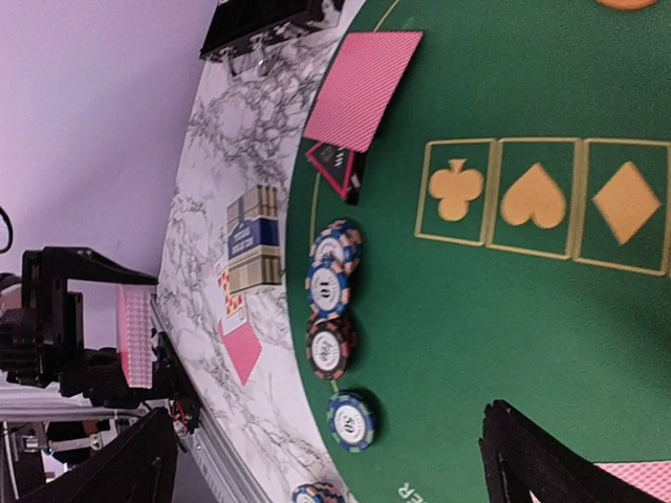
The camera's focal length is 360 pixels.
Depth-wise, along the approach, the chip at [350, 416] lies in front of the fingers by 8.5 cm.
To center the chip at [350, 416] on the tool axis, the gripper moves 1.4 cm to the right and 10.3 cm down.
